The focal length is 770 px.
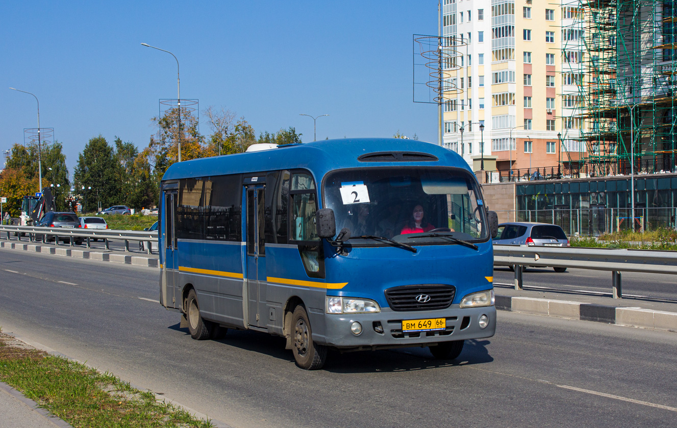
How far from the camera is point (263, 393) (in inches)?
303

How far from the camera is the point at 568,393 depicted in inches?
289

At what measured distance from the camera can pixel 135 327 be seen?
12740 millimetres

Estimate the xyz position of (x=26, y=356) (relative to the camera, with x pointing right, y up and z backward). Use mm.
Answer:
(-3708, -1696, -9260)

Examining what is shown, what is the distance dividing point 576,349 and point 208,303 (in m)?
5.04

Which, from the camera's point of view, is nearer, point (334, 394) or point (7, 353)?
point (334, 394)

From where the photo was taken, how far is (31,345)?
1024cm

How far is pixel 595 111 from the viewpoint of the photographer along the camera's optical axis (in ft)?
183

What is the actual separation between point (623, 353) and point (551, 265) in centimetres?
690

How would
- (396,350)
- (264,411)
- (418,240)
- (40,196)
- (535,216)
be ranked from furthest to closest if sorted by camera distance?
(40,196) > (535,216) > (396,350) > (418,240) > (264,411)

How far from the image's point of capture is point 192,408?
7064mm

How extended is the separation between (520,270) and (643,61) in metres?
39.6

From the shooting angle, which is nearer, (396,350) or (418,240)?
(418,240)

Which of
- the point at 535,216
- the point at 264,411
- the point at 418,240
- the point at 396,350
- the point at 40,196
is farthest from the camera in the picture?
the point at 40,196

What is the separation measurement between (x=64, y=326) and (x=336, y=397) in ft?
23.3

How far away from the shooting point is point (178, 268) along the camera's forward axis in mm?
11937

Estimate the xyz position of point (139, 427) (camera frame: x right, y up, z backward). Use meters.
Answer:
(-1.54, -1.65, -6.00)

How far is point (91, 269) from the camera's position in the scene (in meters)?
27.0

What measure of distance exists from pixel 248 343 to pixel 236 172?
2.51 metres

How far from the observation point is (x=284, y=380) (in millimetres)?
8338

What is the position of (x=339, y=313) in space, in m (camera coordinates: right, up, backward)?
(0.01, -1.04, -8.08)

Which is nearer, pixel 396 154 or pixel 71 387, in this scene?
pixel 71 387

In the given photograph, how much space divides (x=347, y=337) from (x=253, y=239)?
2.35m
